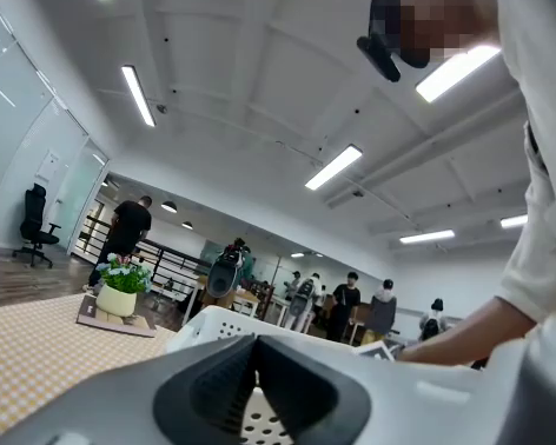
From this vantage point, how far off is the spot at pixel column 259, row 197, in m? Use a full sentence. Looking through the camera, the spot at pixel column 259, row 197 is about 3.96 metres away.
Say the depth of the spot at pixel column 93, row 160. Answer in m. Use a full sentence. The distance between the camera and the spot at pixel column 93, row 160 comes out to 2.39 metres.
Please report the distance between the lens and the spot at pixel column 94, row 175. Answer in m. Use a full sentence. The spot at pixel column 94, row 175 is at a depth of 2.55 metres.
